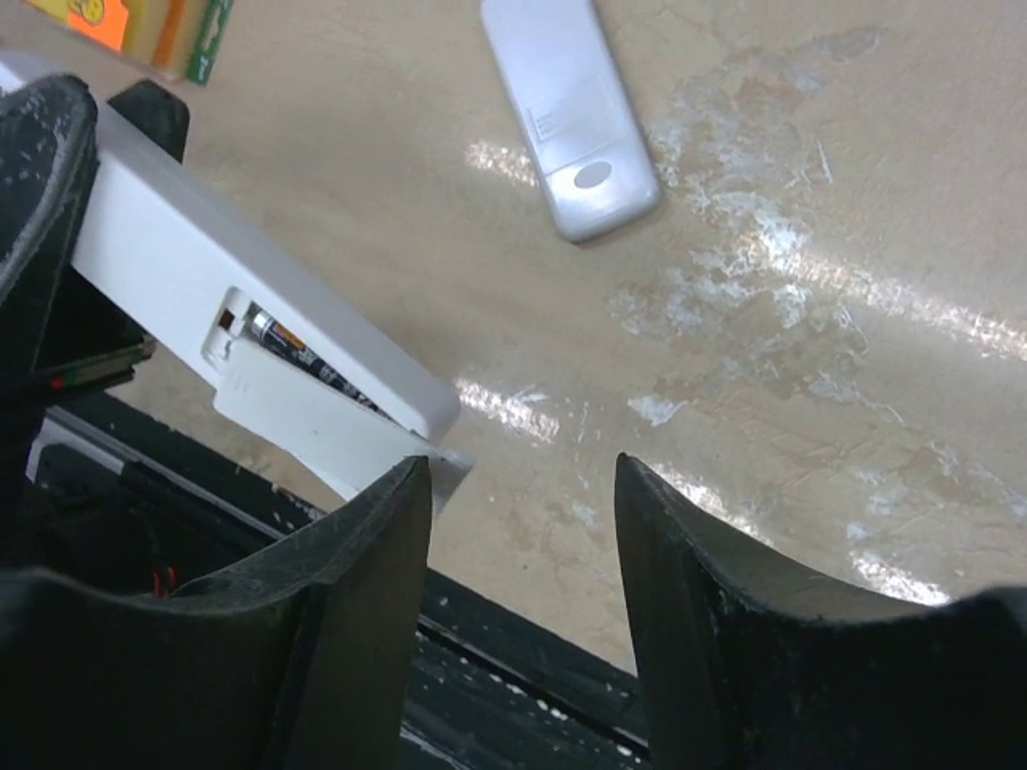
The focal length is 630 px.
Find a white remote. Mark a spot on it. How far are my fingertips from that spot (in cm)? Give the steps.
Where the fingertips would meet: at (520, 470), depth ~ 14.9 cm
White remote: at (557, 68), depth ~ 30.7 cm
Ahead = object depth - fingertip depth = 30.7 - 14.9 = 15.8 cm
Right of the fingertips ~ 1.7 cm
Down from the fingertips ~ -17.8 cm
Total distance = sqrt(ahead**2 + right**2 + down**2) = sqrt(15.8**2 + 1.7**2 + (-17.8)**2) = 23.9 cm
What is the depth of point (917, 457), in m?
0.289
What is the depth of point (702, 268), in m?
0.312
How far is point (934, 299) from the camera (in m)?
0.281
